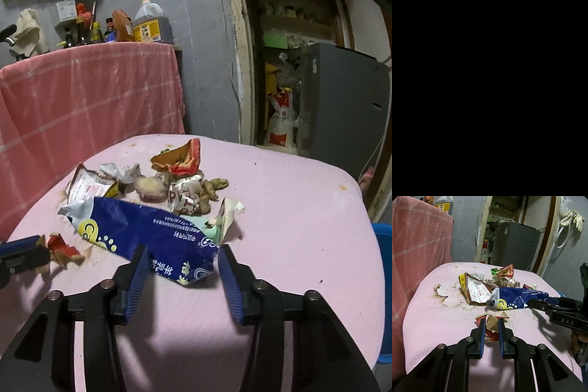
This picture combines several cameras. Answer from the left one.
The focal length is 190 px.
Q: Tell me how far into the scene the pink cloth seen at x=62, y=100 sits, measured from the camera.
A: around 239 mm
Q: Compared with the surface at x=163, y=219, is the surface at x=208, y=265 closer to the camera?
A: yes
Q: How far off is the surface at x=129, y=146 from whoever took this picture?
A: around 311 mm
